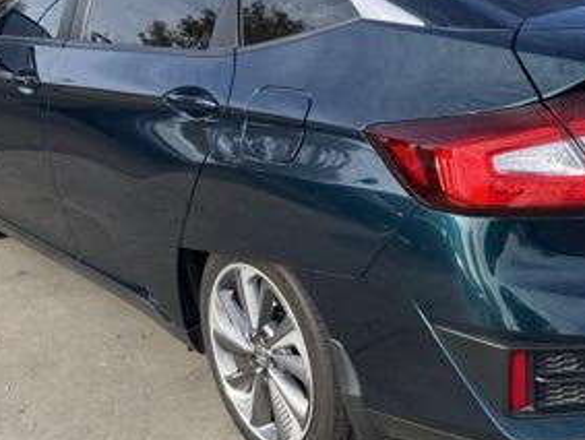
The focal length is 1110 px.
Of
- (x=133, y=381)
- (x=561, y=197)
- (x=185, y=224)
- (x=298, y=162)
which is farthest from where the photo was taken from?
(x=133, y=381)

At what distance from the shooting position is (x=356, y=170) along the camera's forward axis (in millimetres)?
2638

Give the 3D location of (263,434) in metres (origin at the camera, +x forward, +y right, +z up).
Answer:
(3.31, -0.08, -0.63)

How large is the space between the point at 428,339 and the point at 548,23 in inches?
31.6

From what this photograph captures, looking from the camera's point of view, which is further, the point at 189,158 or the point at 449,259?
the point at 189,158

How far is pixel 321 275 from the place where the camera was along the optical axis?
2799 mm

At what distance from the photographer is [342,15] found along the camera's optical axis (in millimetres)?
2854

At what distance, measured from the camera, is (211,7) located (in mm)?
3307

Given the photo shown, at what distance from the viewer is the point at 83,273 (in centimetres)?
410

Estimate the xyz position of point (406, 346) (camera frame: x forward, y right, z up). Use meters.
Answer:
(2.62, 0.27, -0.30)

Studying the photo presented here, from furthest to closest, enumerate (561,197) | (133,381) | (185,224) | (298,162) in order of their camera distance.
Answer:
(133,381), (185,224), (298,162), (561,197)

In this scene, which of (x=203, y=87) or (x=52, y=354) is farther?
(x=52, y=354)

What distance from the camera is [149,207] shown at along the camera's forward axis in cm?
349

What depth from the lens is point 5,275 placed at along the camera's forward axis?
500 cm

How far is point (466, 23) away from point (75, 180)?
70.1 inches

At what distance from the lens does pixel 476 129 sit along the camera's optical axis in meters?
2.43

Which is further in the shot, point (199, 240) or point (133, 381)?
point (133, 381)

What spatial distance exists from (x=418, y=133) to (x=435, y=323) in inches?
17.2

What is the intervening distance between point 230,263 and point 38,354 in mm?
1305

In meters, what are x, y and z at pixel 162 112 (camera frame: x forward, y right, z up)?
(3.36, -0.38, 0.32)

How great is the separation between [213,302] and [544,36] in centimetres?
134

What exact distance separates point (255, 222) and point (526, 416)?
3.01 ft

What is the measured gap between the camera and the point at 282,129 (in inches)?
113
